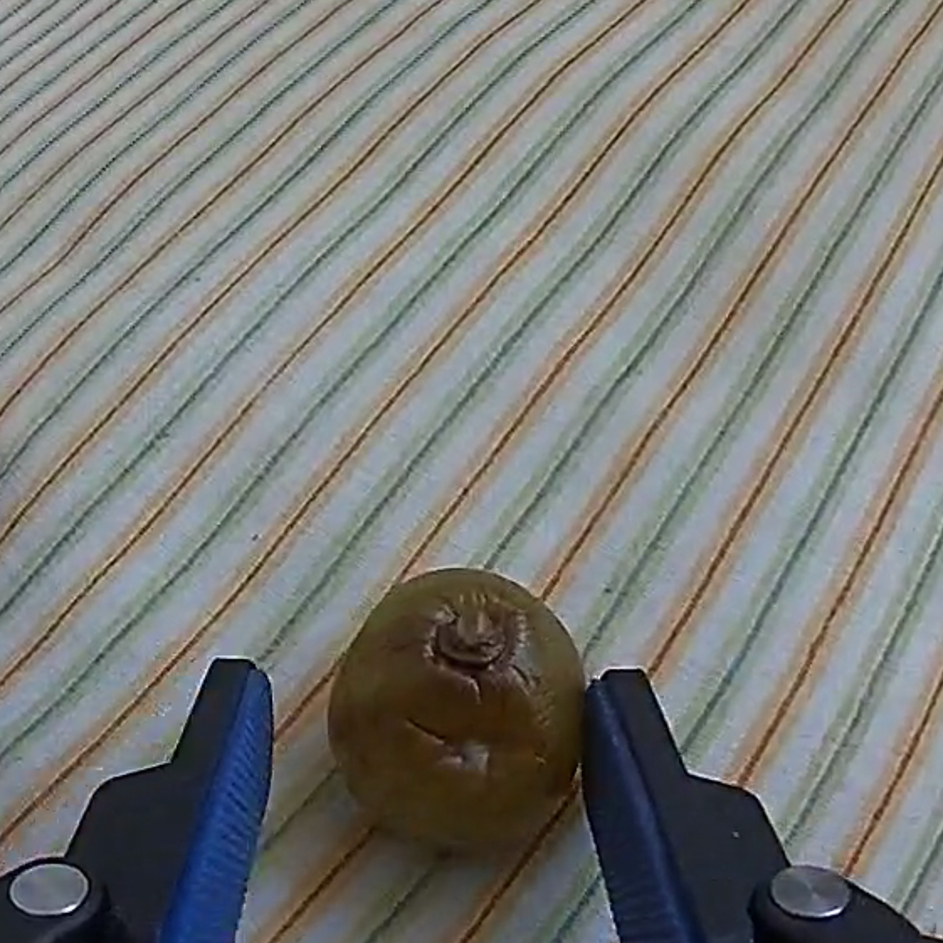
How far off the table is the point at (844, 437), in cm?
0.0 cm
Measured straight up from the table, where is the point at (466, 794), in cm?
1.6 cm
